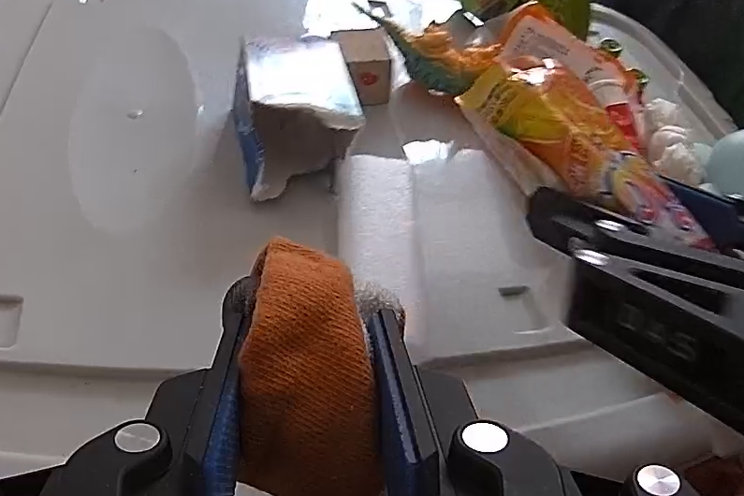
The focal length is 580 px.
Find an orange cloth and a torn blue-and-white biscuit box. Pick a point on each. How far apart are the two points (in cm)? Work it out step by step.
Orange cloth: pixel (307, 369), depth ≈ 9.9 cm
Torn blue-and-white biscuit box: pixel (297, 110), depth ≈ 25.9 cm
Offset across the image ≈ 6.9 cm
Depth offset = 25.9 − 9.9 = 16.0 cm
Total distance = √(offset across the image² + depth offset²) = √(6.9² + 16.0²) = 17.4 cm
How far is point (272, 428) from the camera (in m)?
0.095
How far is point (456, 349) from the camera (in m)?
0.225
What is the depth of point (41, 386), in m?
0.185
